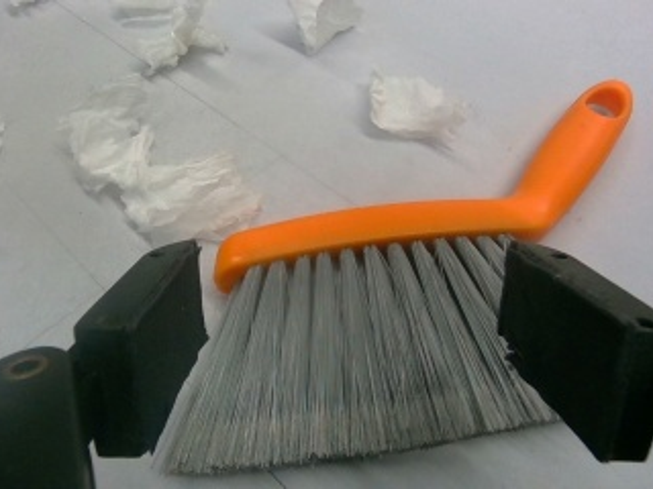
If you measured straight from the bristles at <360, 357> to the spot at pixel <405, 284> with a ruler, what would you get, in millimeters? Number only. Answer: 31
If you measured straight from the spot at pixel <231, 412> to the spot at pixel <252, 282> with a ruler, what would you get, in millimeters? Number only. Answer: 43
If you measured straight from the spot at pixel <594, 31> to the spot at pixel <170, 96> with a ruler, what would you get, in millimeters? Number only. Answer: 242
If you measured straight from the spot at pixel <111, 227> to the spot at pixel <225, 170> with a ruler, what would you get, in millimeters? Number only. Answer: 51
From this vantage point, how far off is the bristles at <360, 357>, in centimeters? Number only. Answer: 12.6
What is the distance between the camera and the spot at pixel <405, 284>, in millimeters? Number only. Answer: 144
